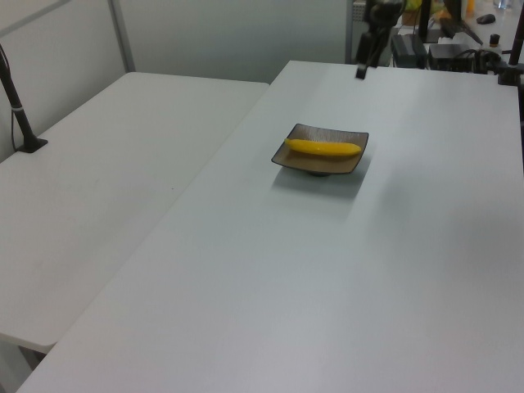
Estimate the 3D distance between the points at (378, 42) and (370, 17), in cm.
5.5
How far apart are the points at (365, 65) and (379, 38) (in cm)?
6.3
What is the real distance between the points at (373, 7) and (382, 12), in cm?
2.2
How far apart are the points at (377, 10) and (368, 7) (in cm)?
2.1
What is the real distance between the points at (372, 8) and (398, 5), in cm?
5.3
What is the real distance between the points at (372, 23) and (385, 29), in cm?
6.5
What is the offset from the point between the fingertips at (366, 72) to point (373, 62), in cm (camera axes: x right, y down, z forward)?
2.3, -3.0, 2.6
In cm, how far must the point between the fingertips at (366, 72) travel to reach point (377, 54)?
5.5
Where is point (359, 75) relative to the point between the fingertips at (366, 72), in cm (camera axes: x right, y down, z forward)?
-2.4, 1.9, -4.7
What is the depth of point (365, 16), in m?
1.059
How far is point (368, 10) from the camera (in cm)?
104.9
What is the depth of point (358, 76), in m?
1.101
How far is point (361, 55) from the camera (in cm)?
107.9
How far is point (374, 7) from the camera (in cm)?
103.3
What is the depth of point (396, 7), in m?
1.028
